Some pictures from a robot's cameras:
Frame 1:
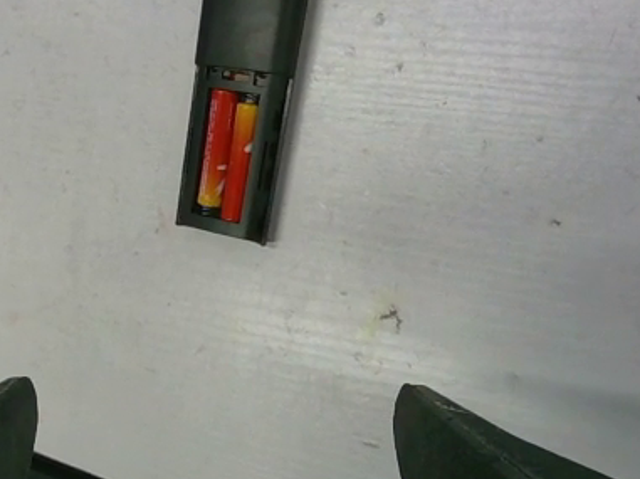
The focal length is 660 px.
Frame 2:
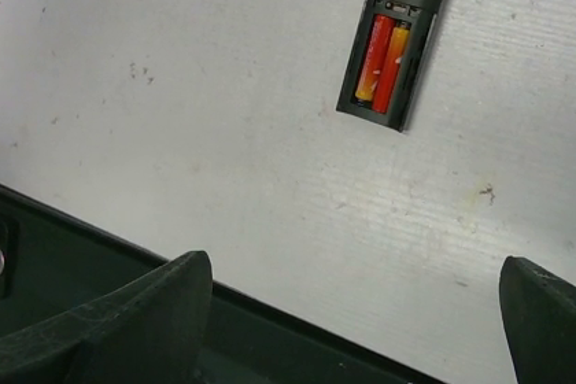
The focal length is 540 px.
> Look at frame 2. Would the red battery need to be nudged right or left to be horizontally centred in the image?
left
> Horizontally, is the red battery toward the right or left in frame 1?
left
